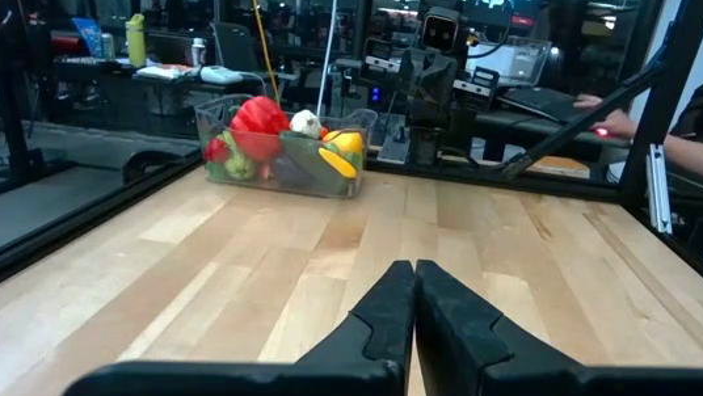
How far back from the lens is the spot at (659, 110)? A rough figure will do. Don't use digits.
six hundred forty-three millimetres

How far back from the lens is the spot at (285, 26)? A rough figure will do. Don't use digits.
three thousand eighty-five millimetres

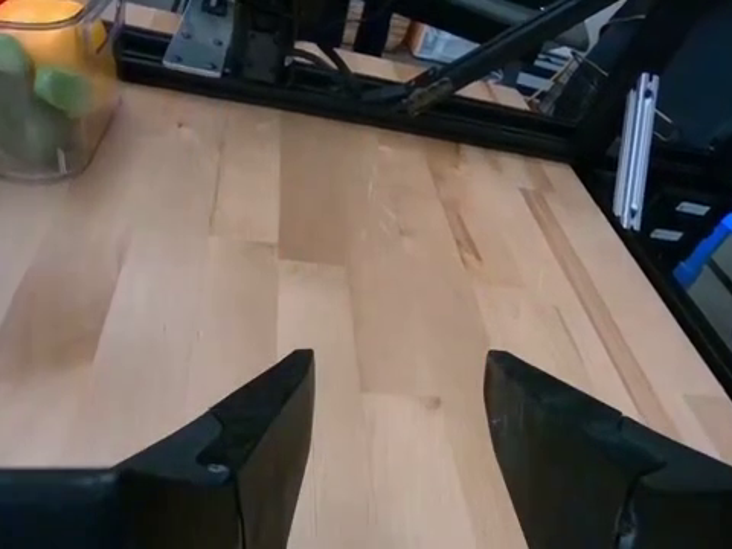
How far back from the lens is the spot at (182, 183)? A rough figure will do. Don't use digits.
three hundred fifty-seven millimetres

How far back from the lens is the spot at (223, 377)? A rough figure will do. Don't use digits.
two hundred fifty-seven millimetres

